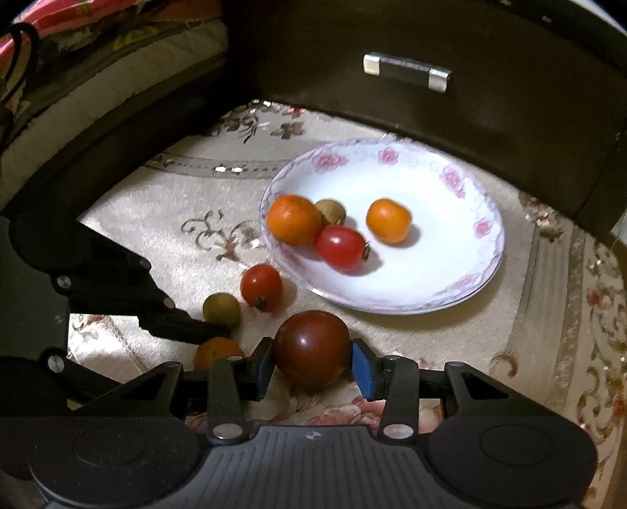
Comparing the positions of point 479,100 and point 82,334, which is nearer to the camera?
point 82,334

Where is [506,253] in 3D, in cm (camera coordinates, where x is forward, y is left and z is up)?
(20.4, -15.8, 1.9)

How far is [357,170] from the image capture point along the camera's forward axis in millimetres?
252

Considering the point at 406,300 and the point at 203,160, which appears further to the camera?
the point at 203,160

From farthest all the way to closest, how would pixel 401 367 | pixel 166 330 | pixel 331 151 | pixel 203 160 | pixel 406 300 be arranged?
pixel 203 160 > pixel 331 151 > pixel 406 300 > pixel 166 330 > pixel 401 367

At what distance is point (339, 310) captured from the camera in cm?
18.8

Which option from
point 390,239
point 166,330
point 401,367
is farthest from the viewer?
point 390,239

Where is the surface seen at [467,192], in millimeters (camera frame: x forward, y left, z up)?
(213, -127, 70)

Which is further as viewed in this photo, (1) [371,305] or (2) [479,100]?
(2) [479,100]

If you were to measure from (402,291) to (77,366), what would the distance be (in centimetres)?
18.2

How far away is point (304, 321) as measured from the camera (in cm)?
13.5

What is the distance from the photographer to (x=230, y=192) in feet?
0.87

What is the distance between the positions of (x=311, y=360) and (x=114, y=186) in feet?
1.09

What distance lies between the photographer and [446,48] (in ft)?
0.62

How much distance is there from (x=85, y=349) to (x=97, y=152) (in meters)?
0.24

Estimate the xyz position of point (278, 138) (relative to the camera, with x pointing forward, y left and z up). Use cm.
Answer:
(31.6, 4.4, 16.4)

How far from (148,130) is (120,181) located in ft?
0.25

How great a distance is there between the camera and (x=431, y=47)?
0.20 meters

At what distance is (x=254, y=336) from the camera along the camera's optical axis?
181mm

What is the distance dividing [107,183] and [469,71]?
42.2 centimetres

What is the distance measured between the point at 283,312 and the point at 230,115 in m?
0.33

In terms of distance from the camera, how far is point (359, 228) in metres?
0.22

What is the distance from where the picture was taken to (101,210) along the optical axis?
0.26 meters
